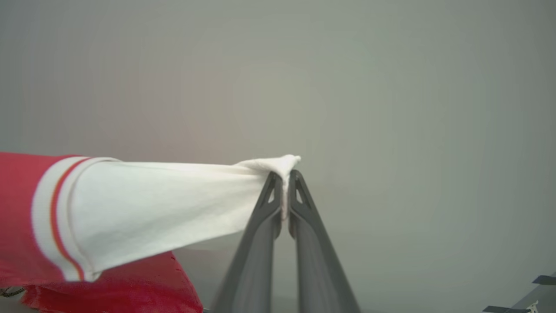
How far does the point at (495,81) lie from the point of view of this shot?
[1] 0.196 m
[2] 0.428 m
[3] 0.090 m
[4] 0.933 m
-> 1
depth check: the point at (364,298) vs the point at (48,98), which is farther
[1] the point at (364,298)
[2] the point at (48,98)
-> 1
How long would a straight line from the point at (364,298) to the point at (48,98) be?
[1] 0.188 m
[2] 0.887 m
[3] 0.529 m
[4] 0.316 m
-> 3
